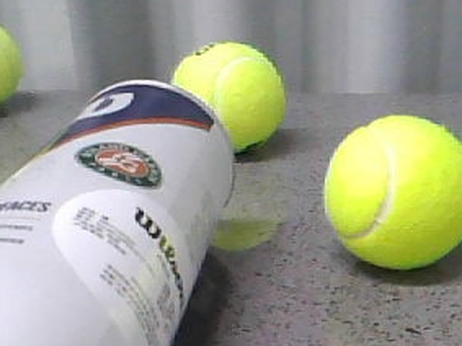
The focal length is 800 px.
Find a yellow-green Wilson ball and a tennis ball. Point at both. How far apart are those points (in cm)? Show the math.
Yellow-green Wilson ball: at (229, 75), depth ≈ 45.4 cm
Tennis ball: at (404, 190), depth ≈ 32.0 cm
Difference in the image plane ≈ 11.6 cm
Depth difference = 45.4 − 32.0 = 13.4 cm
Total distance = √(difference in the image plane² + depth difference²) = √(11.6² + 13.4²) = 17.7 cm
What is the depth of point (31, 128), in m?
0.527
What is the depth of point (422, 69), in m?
0.642
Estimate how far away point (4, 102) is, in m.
0.581
